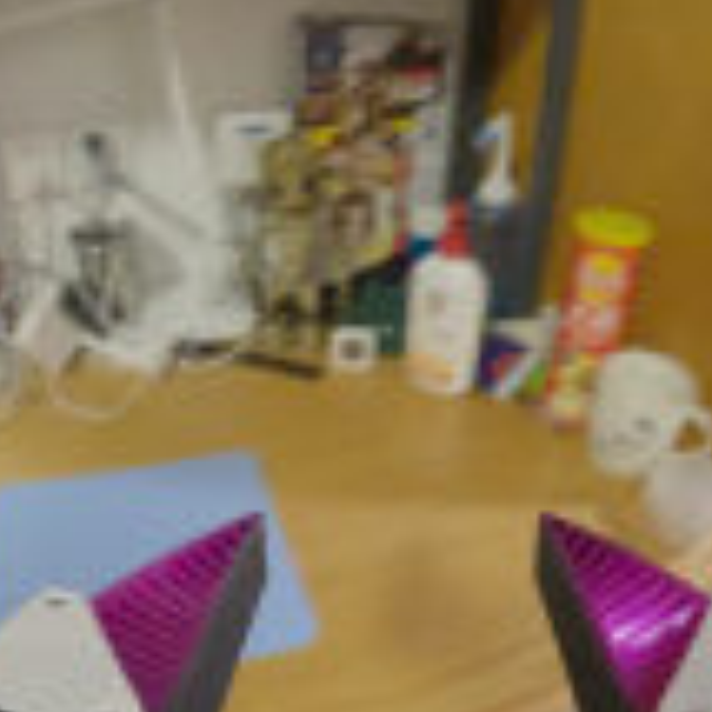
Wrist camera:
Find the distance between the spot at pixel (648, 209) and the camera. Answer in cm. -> 51.2 cm
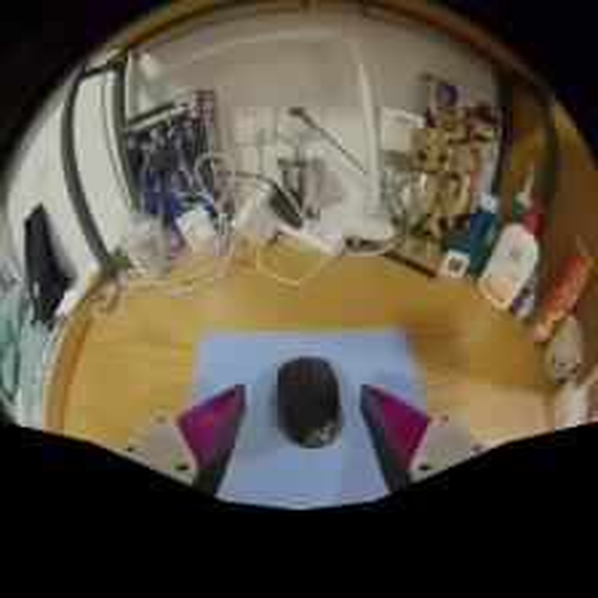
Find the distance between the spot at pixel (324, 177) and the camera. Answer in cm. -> 48.7 cm
